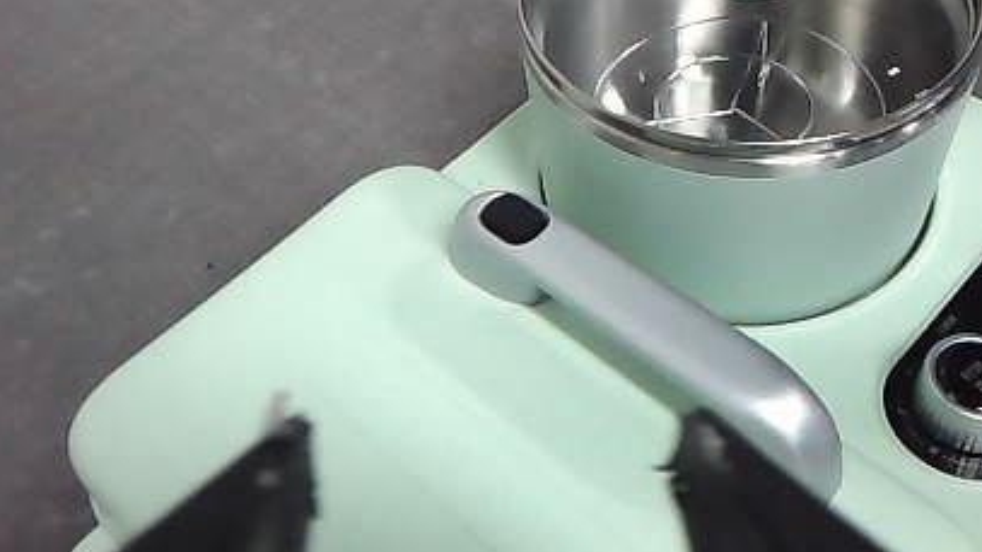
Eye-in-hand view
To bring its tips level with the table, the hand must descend 0.281 m.
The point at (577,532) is 0.089 m above the table.
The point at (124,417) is 0.089 m above the table.
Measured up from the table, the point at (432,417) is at 0.089 m.
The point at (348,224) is 0.088 m above the table.
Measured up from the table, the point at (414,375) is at 0.089 m.
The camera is 0.393 m above the table.
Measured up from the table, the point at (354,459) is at 0.088 m.
